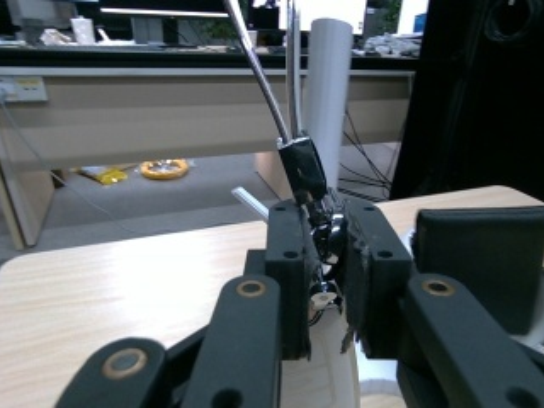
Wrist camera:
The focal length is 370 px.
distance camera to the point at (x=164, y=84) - 144.0 cm
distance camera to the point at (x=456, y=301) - 6.4 cm
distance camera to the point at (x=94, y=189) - 205.9 cm
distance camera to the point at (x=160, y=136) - 153.1 cm
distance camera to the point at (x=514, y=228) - 25.8 cm
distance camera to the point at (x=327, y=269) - 9.8 cm
